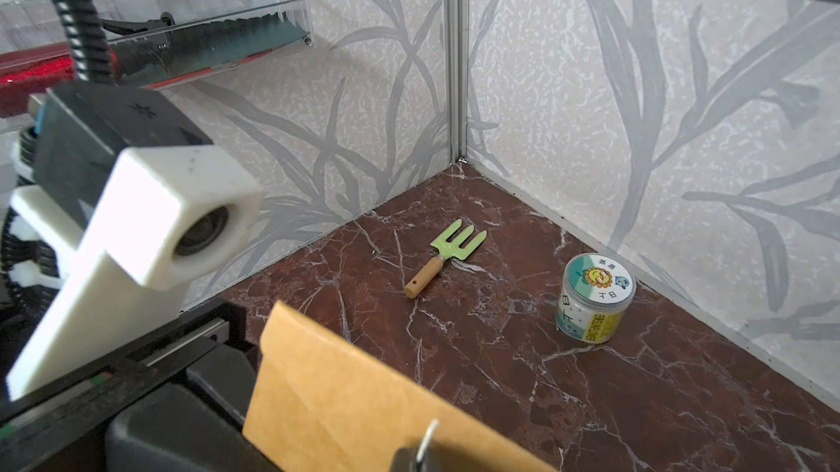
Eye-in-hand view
Prompt: Which sits closer to the camera, the green garden fork or the jar, in this frame?
a: the jar b: the green garden fork
Response: a

Prompt: How long is the jar in reality?
a: 27 mm b: 55 mm c: 110 mm
Response: c

